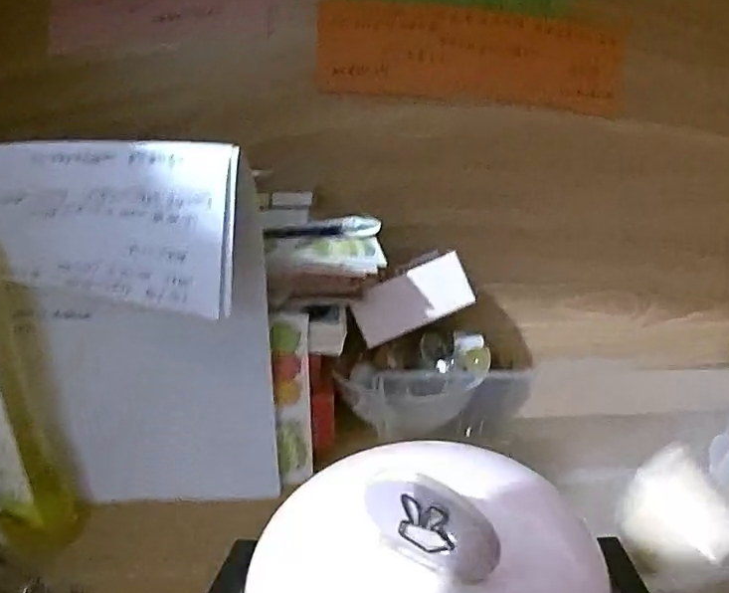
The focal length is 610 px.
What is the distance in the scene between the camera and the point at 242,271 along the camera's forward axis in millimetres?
250

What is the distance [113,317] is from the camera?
0.878ft

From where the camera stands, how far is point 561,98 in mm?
386

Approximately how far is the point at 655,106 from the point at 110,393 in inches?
16.07

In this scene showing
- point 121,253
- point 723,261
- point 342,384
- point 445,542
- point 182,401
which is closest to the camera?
point 445,542

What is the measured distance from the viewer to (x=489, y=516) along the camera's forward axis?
8.2 centimetres

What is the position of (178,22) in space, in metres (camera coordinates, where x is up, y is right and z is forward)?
(0.154, -0.104, 0.305)

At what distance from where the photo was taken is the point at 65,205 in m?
0.228

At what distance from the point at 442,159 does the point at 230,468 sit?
0.226m

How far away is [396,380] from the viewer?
308 mm

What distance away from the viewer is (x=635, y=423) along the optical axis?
1.174 ft

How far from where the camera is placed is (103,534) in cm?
29.3

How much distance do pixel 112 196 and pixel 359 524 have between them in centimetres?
18.7

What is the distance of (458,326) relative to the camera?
434 mm

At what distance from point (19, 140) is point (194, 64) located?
0.108 m

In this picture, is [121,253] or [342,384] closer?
[121,253]

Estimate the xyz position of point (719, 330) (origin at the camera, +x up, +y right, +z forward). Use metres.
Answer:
(-0.022, 0.323, 0.491)

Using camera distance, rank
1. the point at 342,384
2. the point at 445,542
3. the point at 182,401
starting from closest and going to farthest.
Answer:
the point at 445,542
the point at 182,401
the point at 342,384

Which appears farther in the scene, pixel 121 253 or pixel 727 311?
pixel 727 311

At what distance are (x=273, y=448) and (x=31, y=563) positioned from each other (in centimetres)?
15.4

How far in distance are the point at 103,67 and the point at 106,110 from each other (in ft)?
0.083

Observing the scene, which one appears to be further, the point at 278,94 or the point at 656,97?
the point at 656,97

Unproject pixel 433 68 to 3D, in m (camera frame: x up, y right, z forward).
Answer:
(0.142, 0.039, 0.357)
